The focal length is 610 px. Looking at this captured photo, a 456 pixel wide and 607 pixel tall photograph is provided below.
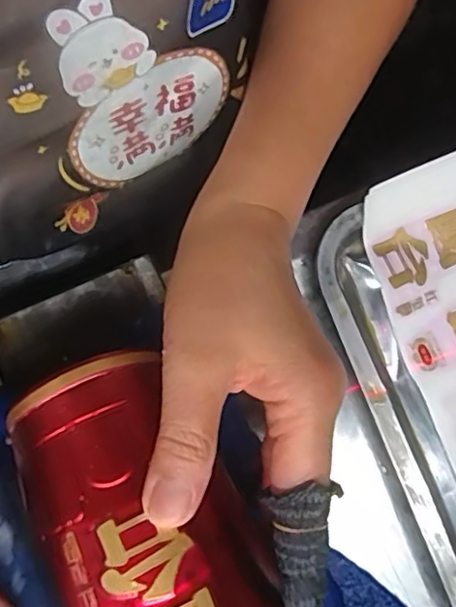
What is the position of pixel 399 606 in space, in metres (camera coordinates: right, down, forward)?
(0.092, 0.163, 0.336)

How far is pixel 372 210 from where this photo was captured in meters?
0.333

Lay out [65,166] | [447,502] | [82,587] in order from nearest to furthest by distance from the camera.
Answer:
[82,587] < [65,166] < [447,502]

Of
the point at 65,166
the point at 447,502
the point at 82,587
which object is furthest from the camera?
the point at 447,502

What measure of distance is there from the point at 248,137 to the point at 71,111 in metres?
0.077

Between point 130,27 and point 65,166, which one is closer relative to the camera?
point 130,27

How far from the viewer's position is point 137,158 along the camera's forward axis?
31.4 centimetres

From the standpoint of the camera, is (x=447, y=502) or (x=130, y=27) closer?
(x=130, y=27)

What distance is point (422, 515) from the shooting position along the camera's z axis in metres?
0.323

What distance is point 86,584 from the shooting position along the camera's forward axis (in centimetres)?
21.6

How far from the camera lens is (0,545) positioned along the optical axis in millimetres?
236

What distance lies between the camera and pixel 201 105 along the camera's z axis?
30.7cm

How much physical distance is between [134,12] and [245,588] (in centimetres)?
22.1

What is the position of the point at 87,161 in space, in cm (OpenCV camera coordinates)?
(-6.8, -6.9, 29.2)

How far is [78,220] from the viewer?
1.069 ft

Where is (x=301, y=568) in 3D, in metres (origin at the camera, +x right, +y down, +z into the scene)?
(0.026, 0.094, 0.219)

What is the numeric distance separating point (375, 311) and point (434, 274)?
1.61 inches

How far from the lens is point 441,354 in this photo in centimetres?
34.7

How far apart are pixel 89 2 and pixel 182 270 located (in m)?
0.105

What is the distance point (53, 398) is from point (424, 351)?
20.5cm

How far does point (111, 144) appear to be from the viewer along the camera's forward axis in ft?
0.961

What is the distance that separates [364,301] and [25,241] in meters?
0.185
